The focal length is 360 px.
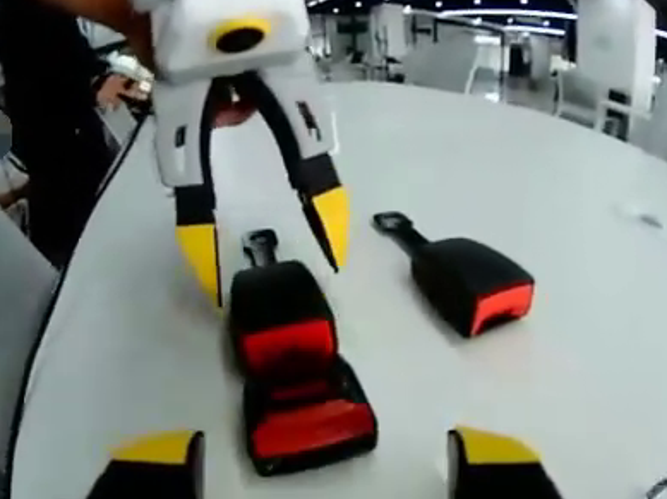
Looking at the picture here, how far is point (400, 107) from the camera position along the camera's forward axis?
88.1 centimetres

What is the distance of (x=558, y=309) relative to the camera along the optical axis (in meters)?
0.204

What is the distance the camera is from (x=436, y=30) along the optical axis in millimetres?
5098

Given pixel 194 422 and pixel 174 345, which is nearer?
pixel 194 422

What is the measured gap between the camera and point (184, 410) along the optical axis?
0.151 metres

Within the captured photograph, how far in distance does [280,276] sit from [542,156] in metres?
0.514

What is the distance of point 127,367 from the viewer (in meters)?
0.173

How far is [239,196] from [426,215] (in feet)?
0.646

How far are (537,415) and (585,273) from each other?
6.07 inches

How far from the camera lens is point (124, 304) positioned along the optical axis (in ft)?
0.734

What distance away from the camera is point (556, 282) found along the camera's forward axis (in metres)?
0.230

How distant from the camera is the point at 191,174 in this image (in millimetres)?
182

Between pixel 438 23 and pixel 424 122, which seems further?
pixel 438 23

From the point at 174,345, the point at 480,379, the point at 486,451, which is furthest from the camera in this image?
the point at 174,345

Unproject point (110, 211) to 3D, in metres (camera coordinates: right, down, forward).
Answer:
(-0.269, -0.050, 0.379)

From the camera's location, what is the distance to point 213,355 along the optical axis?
18.4 centimetres

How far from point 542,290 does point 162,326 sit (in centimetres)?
25.6

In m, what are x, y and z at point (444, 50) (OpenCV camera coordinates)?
(0.522, -0.923, 1.439)

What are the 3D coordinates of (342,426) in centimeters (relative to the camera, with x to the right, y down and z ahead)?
(0.4, 6.4, 12.0)

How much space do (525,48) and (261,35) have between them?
20.842 feet

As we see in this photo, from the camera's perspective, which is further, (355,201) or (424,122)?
(424,122)

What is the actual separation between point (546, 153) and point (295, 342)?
0.575 metres

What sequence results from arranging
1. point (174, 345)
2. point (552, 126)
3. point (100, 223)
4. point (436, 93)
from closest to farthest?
point (174, 345)
point (100, 223)
point (552, 126)
point (436, 93)
